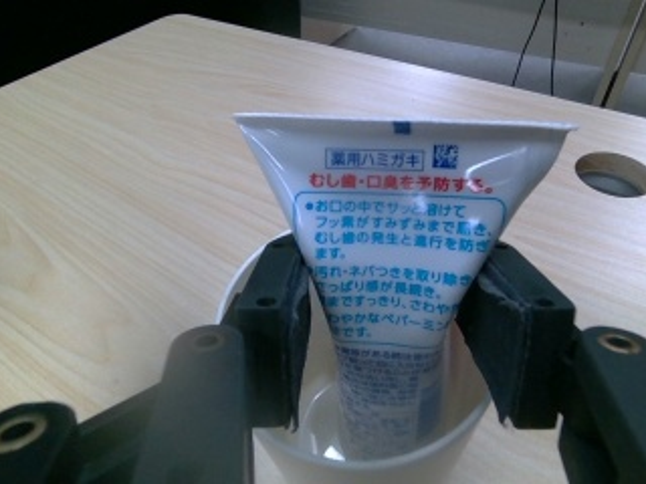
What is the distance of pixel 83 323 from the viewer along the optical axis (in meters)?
0.24

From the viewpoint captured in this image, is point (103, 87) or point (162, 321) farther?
point (103, 87)

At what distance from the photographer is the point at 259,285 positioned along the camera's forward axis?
8.1cm

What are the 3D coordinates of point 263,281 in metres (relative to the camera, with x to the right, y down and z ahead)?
(-0.011, 0.007, 0.082)

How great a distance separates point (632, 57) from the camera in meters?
1.14

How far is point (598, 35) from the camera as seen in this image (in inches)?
45.30

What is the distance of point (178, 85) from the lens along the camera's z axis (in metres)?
0.43

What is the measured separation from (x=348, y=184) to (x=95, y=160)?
33.7 cm

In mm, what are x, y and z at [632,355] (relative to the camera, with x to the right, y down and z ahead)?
(46, 17, 62)

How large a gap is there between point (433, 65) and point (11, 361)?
5.039ft

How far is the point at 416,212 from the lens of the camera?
0.08 m

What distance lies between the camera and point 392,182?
7.9cm

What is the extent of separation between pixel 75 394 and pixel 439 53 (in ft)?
4.99

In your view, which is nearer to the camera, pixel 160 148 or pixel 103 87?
pixel 160 148

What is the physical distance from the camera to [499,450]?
0.583 ft

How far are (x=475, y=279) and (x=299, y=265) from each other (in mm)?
36

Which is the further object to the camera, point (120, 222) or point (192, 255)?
point (120, 222)

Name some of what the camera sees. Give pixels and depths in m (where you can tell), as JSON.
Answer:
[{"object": "white cup", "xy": [374, 456]}, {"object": "white toothpaste tube", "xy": [400, 273], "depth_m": 0.083}]
